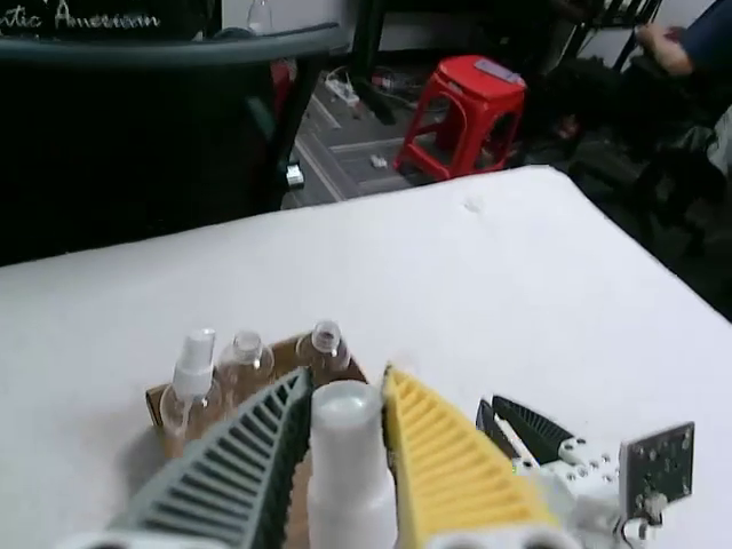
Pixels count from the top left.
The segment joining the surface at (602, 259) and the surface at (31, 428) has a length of 654 mm.
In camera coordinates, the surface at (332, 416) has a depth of 123 mm.
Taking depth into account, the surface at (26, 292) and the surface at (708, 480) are 670 mm apart.
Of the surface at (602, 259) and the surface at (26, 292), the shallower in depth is the surface at (26, 292).
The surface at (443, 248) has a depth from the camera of 643 mm.
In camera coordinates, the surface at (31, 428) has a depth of 412 mm.
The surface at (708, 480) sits 483 mm from the camera.
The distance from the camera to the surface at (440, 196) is 716 mm.
